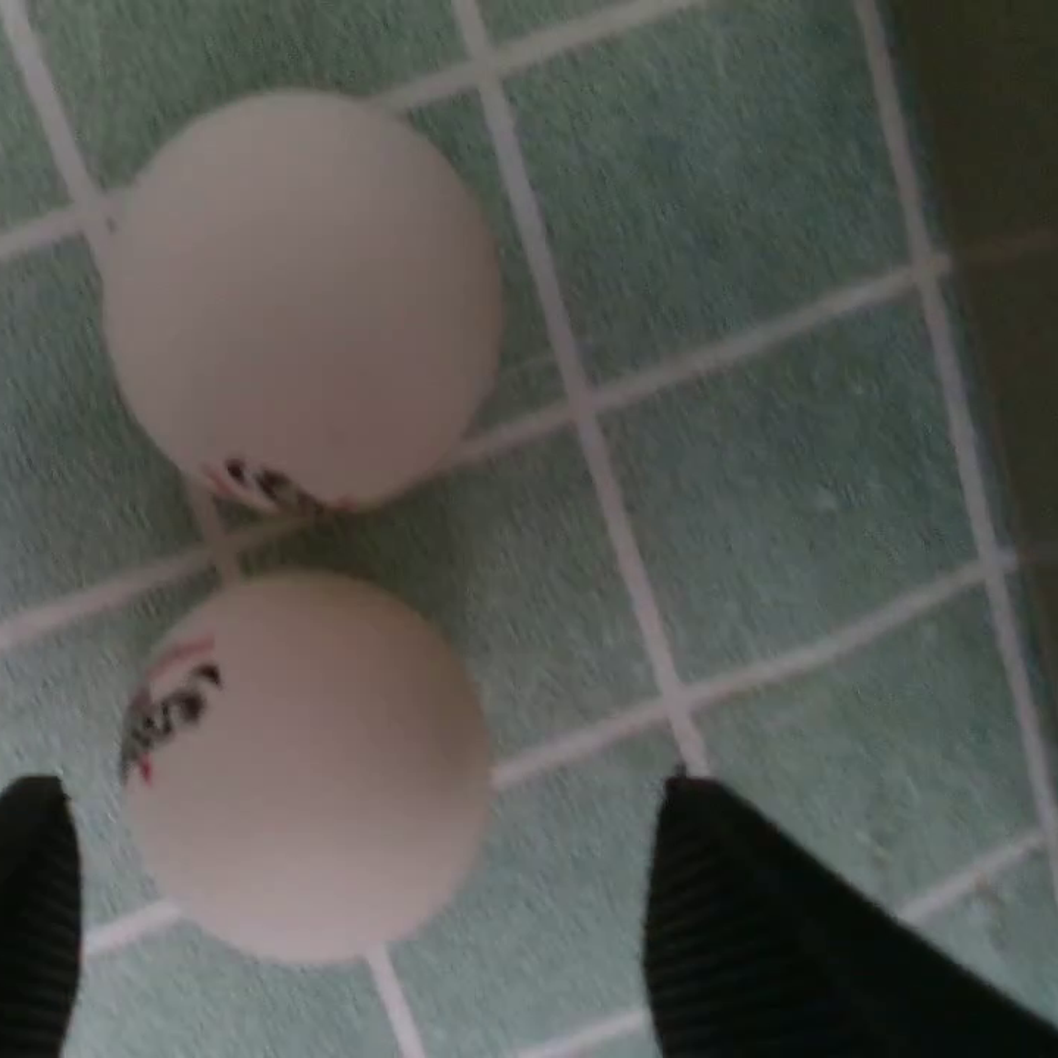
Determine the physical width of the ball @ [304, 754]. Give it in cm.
Somewhere near 3.7cm.
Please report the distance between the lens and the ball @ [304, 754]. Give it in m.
That's 0.124m.
